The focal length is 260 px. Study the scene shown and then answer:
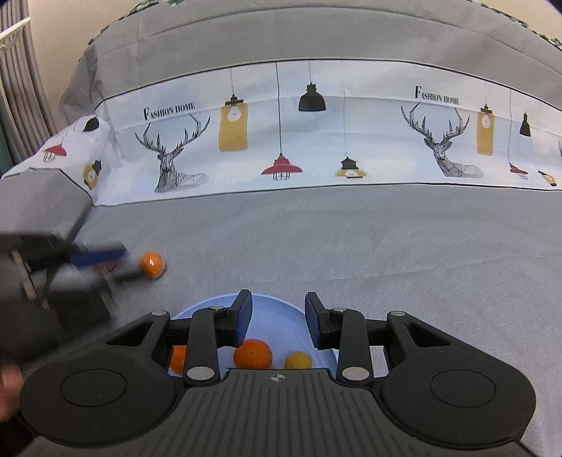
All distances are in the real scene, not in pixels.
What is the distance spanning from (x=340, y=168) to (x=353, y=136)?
0.09 meters

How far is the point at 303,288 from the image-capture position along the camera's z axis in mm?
313

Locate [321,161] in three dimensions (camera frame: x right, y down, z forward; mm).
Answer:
(86, -152, 516)

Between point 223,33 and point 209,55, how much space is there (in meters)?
0.06

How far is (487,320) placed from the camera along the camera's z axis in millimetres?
234

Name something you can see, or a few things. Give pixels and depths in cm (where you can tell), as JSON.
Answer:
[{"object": "loose orange", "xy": [152, 264], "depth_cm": 33.1}, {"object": "grey cloth", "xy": [351, 246], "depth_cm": 35.3}, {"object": "curtain", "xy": [18, 88]}, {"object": "light blue plate", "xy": [274, 309], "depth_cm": 27.5}, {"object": "small yellow fruit", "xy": [298, 360], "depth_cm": 22.5}]

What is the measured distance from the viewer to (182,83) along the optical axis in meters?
0.48

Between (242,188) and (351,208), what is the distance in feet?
0.67

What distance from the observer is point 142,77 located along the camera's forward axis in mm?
464

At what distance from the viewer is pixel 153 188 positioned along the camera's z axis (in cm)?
52.7

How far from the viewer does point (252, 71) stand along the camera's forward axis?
0.47m

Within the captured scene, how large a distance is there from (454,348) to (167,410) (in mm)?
77

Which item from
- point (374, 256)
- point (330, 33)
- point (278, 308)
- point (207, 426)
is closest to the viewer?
point (207, 426)

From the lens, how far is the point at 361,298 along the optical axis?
0.29 m

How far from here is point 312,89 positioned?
1.565 ft

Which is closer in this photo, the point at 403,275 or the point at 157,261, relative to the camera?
the point at 403,275

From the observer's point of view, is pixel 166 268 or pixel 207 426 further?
pixel 166 268

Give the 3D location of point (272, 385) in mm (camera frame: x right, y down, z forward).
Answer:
(-2, 35, 54)
